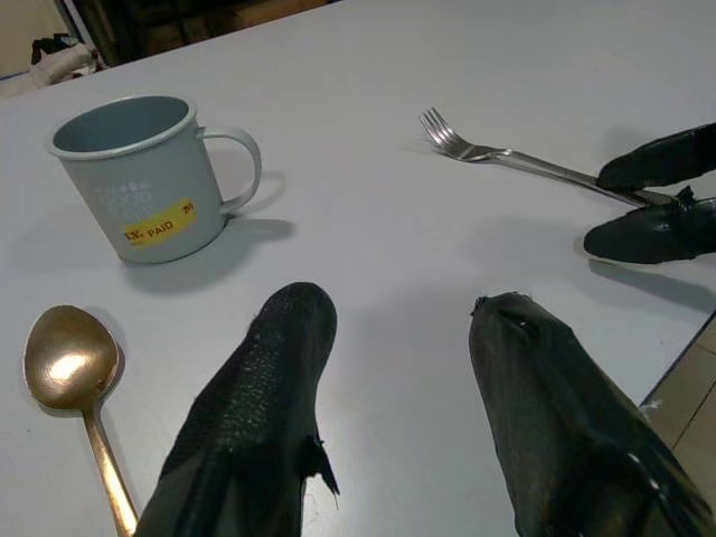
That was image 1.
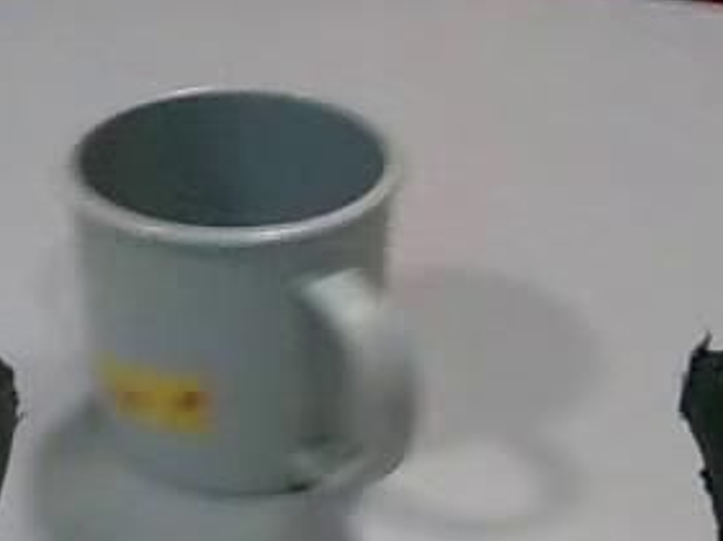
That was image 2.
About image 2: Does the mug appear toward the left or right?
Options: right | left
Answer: left
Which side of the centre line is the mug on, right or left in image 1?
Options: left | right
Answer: left
